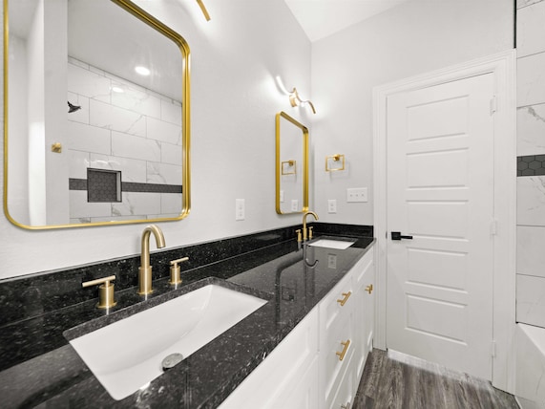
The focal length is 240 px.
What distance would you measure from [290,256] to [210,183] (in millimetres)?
562

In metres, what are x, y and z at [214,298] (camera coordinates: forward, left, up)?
(0.87, 0.21, -0.34)

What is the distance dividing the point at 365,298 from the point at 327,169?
108cm

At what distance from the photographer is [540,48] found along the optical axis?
1.38 metres

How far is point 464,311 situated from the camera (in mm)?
1610

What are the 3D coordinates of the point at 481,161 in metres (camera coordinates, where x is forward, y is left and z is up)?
(1.54, -1.37, 0.28)

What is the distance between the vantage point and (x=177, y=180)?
100 cm

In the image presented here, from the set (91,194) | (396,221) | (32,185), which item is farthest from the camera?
(396,221)

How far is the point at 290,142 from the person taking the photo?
6.17ft

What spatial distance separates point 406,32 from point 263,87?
1224 millimetres

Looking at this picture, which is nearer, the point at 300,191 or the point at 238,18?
the point at 238,18

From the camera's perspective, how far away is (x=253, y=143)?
1.47 m

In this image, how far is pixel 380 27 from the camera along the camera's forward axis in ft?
6.25

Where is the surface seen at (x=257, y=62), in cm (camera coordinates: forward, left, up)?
(151, 10, 90)

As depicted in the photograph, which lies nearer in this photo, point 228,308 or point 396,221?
point 228,308

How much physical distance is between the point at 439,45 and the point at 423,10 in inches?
12.0

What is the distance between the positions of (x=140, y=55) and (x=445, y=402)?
232 cm

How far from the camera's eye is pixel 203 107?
44.6 inches

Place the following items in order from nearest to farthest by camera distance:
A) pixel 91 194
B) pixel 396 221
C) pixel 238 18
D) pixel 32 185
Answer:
1. pixel 32 185
2. pixel 91 194
3. pixel 238 18
4. pixel 396 221

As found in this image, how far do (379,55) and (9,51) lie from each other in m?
2.17

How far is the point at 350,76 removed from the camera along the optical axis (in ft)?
6.66

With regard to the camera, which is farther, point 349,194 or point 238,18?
point 349,194

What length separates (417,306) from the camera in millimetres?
1749
